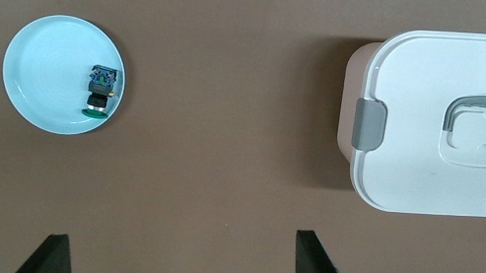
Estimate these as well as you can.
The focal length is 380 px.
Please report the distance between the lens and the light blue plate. 59.5 centimetres
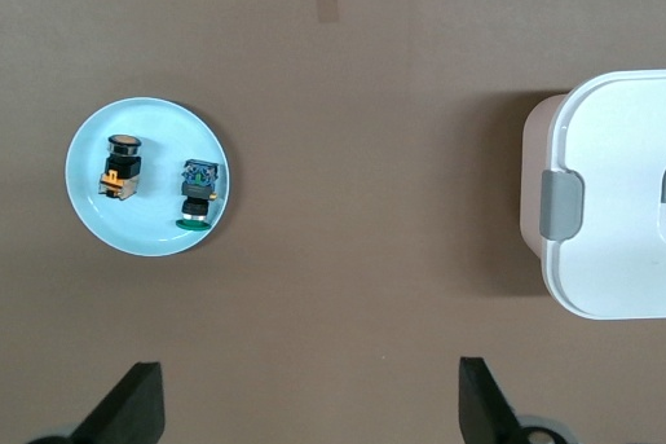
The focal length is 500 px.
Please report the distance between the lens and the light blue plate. 59.9 centimetres
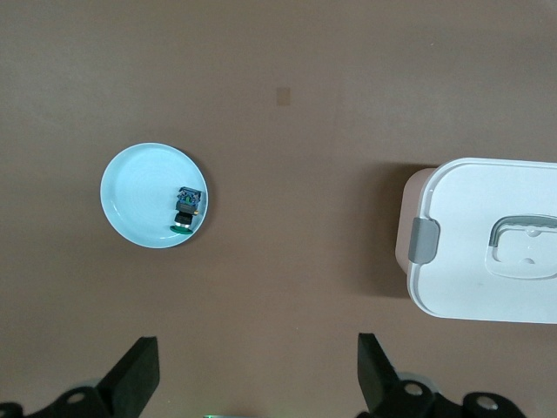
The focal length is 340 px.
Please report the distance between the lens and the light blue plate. 59.6 centimetres
